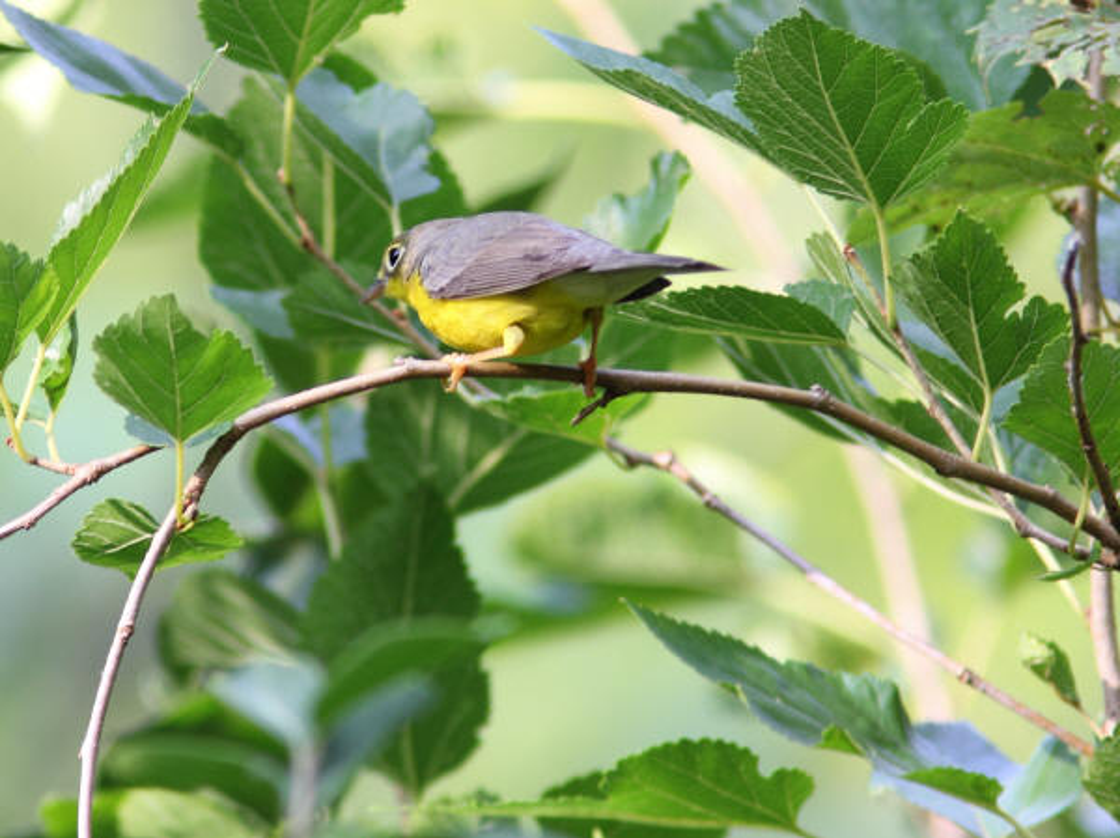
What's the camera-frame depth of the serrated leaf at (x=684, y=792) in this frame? 66.5 centimeters from the camera.
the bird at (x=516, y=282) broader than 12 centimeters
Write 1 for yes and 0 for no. 0
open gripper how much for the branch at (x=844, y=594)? I'd estimate 0.5 centimeters.
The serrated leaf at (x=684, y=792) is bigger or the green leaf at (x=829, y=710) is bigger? The green leaf is the larger one.
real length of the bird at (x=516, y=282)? Probably 12.2 centimeters.
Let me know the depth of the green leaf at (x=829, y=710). About 67.9 centimeters from the camera.
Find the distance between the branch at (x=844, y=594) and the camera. That's 71.2 centimeters.
